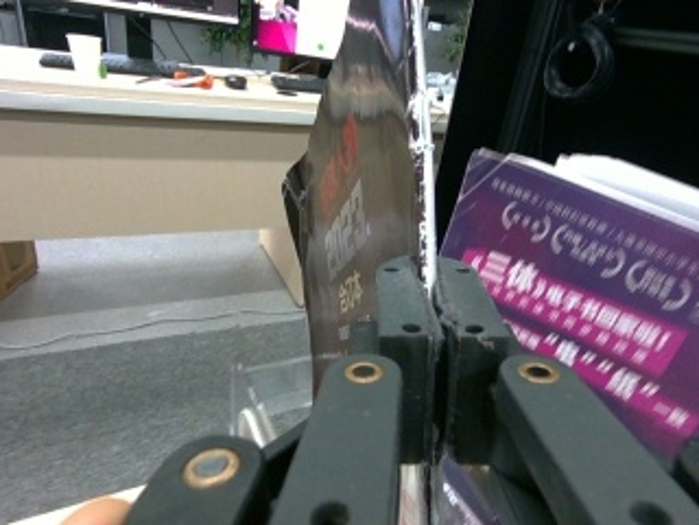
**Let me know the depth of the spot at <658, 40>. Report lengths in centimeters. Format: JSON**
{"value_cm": 100.5}

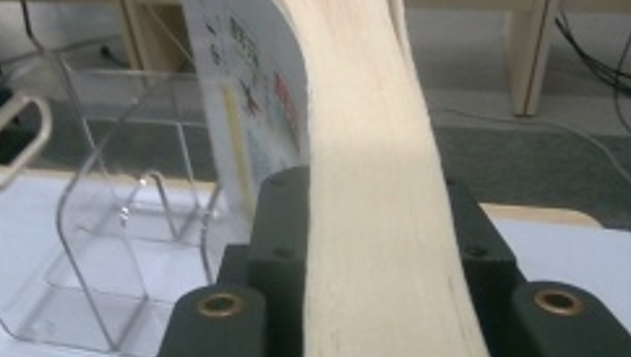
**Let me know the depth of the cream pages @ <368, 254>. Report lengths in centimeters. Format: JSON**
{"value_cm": 7.9}

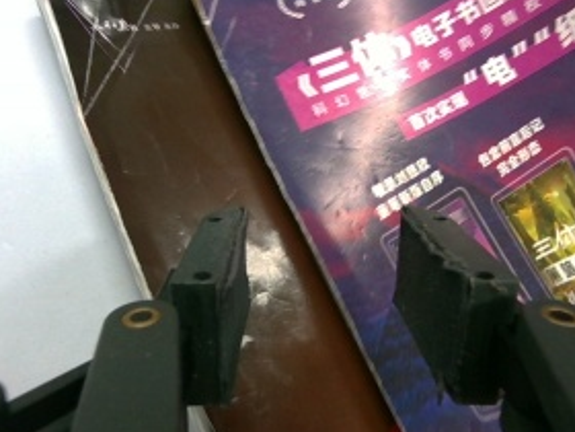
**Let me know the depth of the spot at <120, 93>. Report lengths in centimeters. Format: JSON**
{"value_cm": 14.5}

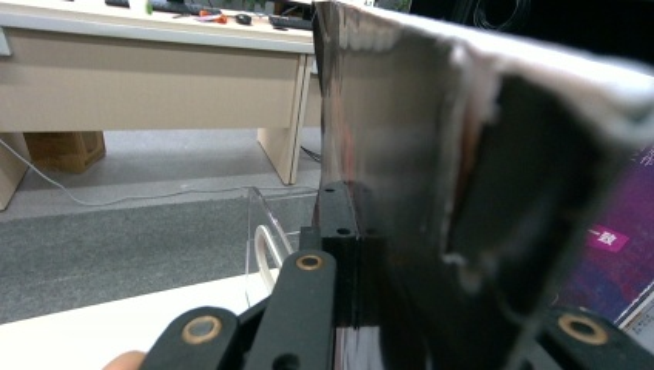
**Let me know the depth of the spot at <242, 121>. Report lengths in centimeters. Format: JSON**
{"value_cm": 150.2}

